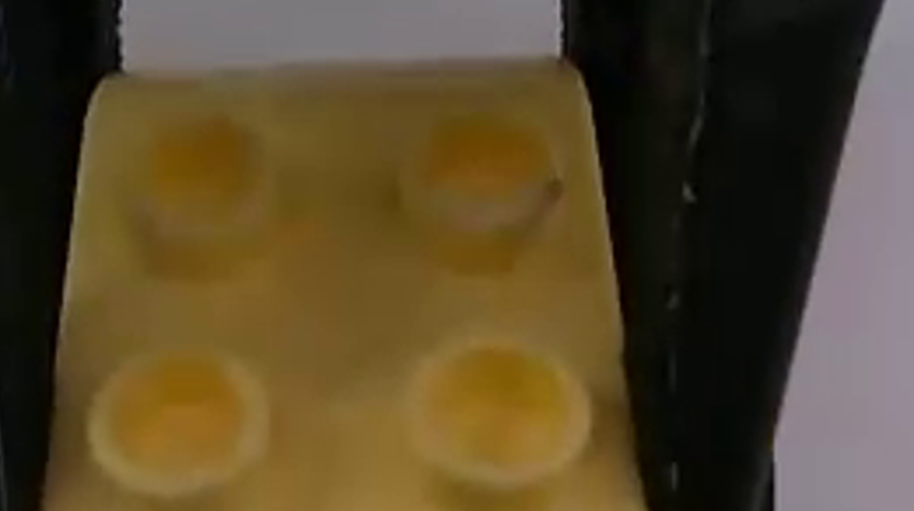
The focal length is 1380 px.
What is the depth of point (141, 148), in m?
0.088
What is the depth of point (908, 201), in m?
0.146
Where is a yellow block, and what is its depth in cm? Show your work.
Pixel: (344, 474)
Opposite edges: (61, 400), (621, 379)
Size in the image = √((621 − 61)² + (400 − 379)²) = 560 px
True size ≈ 3.3 cm
Distance from the camera = focal length × true size / size in the image = 1380 × 3.3 / 560 = 8.1 cm
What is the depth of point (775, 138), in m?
0.067
